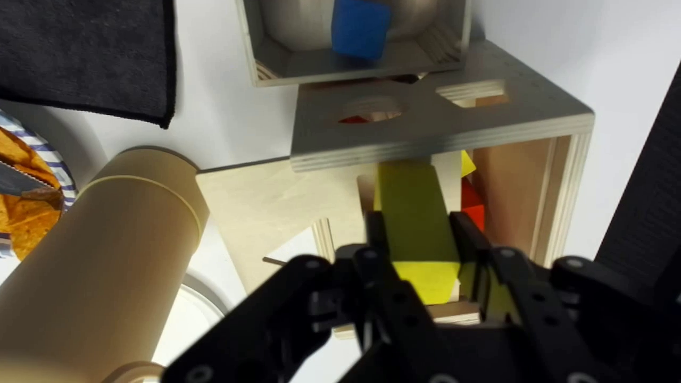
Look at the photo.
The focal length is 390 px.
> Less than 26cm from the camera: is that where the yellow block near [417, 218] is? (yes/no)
yes
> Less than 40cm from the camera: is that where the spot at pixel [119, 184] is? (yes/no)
yes
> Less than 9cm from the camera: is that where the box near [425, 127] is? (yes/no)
no
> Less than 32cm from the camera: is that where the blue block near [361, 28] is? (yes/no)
yes
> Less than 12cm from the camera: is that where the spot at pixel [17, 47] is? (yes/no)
no
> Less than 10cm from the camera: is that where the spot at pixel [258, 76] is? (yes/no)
no
